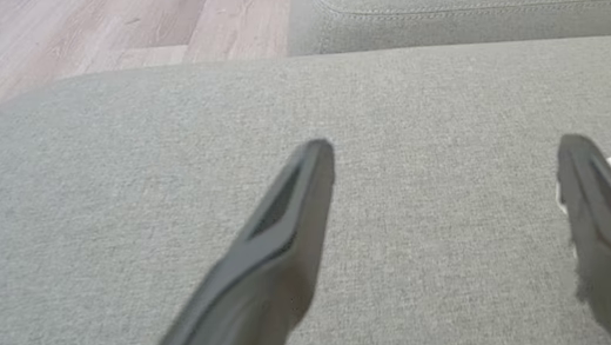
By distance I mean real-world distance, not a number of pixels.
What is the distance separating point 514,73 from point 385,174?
142mm

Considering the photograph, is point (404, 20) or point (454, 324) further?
point (404, 20)

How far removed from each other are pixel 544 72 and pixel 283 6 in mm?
1121

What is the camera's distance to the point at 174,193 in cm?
32.7

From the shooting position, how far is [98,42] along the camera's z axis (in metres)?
1.351

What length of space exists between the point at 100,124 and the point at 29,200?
7.1 cm

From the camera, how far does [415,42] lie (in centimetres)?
57.4

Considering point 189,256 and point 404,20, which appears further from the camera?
point 404,20

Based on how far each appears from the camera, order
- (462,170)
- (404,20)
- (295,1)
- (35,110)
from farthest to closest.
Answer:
(295,1)
(404,20)
(35,110)
(462,170)

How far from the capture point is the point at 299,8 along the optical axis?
2.175 ft

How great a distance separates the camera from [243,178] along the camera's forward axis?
325 mm

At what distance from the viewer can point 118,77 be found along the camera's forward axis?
468 millimetres

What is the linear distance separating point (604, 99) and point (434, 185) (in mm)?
137

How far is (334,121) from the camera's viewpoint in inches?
14.07

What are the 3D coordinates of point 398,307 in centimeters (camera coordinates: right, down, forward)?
(3.9, 5.6, 24.2)

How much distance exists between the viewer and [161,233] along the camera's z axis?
0.997 feet

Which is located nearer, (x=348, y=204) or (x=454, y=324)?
(x=454, y=324)

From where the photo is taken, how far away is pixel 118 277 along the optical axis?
0.944 ft

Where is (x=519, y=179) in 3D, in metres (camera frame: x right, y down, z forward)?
(0.110, 0.005, 0.285)

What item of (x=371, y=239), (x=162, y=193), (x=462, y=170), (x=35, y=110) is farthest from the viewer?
(x=35, y=110)

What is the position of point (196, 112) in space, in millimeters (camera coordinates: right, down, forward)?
(-68, -40, 393)

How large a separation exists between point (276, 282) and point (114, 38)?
4.538ft

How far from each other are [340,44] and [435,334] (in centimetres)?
41.4
